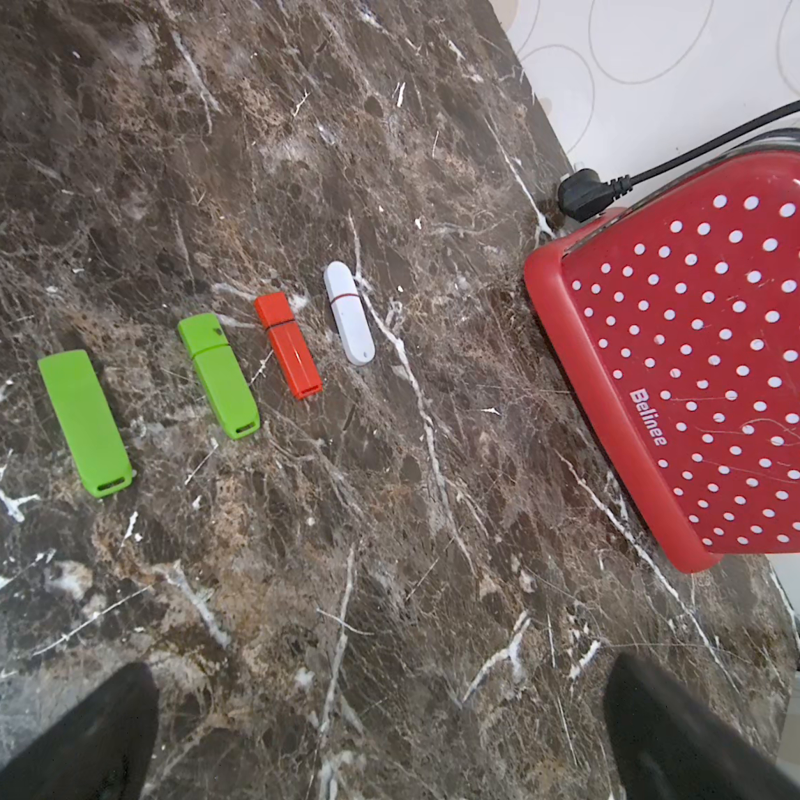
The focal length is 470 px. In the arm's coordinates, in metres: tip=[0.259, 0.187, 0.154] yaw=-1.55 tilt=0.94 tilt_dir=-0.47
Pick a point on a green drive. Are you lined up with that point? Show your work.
Green drive: pixel (88, 424)
Spot straight below the gripper: (214, 630)
Gap right in the image ≈ -0.062 m
Gap up in the image ≈ 0.075 m
Image right, in the arm's axes = (cos(yaw), sin(yaw)) = (cos(-1.55), sin(-1.55)) = (0.021, -1.000)
Image up, in the arm's axes = (-sin(yaw), cos(yaw)) = (1.000, 0.021)
Move = gap right × image right + gap up × image up = -0.062 × (0.021, -1.000) + 0.075 × (1.000, 0.021) = (0.074, 0.064) m
New position = tip + move = (0.259, 0.187) + (0.074, 0.064) = (0.333, 0.251) m
Length of the move = √(0.074² + 0.064²) = 0.098 m
Lined up (within 0.02 m)? 0.098 ≥ 0.02, so no
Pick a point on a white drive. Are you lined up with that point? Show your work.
White drive: pixel (349, 312)
Spot straight below the gripper: (214, 630)
Gap right in the image ≈ 0.055 m
Gap up in the image ≈ 0.161 m
Image right, in the arm's axes = (cos(yaw), sin(yaw)) = (cos(-1.55), sin(-1.55)) = (0.021, -1.000)
Image up, in the arm's axes = (-sin(yaw), cos(yaw)) = (1.000, 0.021)
Move = gap right × image right + gap up × image up = 0.055 × (0.021, -1.000) + 0.161 × (1.000, 0.021) = (0.162, -0.052) m
New position = tip + move = (0.259, 0.187) + (0.162, -0.052) = (0.421, 0.135) m
Length of the move = √(0.162² + (-0.052)²) = 0.170 m
Lined up (within 0.02 m)? 0.170 ≥ 0.02, so no
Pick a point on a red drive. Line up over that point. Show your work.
Red drive: pixel (289, 356)
Spot straight below the gripper: (214, 630)
Gap right in the image ≈ 0.021 m
Gap up in the image ≈ 0.126 m
Image right, in the arm's axes = (cos(yaw), sin(yaw)) = (cos(-1.55), sin(-1.55)) = (0.021, -1.000)
Image up, in the arm's axes = (-sin(yaw), cos(yaw)) = (1.000, 0.021)
Move = gap right × image right + gap up × image up = 0.021 × (0.021, -1.000) + 0.126 × (1.000, 0.021) = (0.126, -0.018) m
New position = tip + move = (0.259, 0.187) + (0.126, -0.018) = (0.385, 0.169) m
Length of the move = √(0.126² + (-0.018)²) = 0.127 m
Already lined up (within 0.02 m)? 0.127 ≥ 0.02, so no
